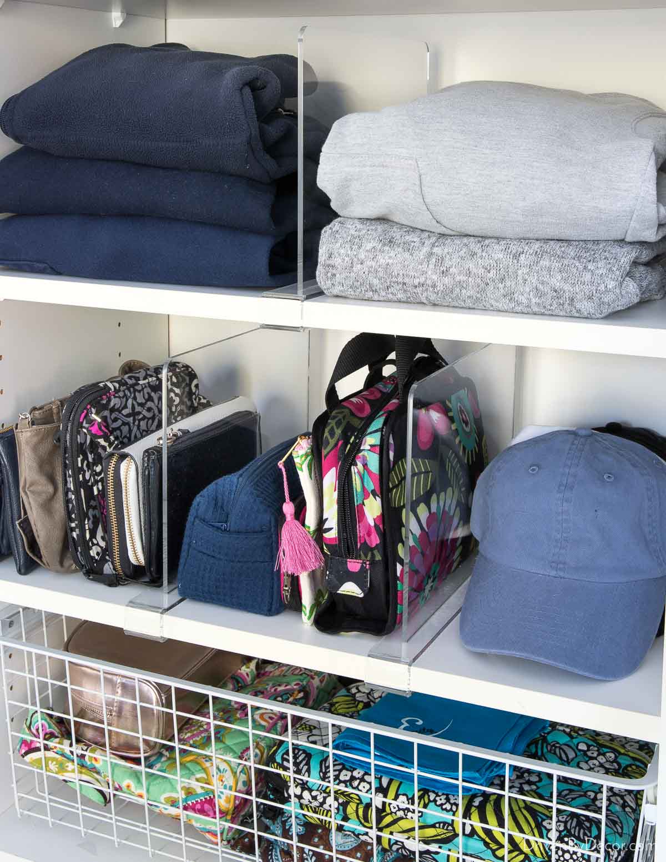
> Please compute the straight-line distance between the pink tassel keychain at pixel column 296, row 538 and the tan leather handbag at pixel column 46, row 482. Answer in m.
0.26 m
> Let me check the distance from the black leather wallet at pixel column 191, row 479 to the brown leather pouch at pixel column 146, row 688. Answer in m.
0.22 m
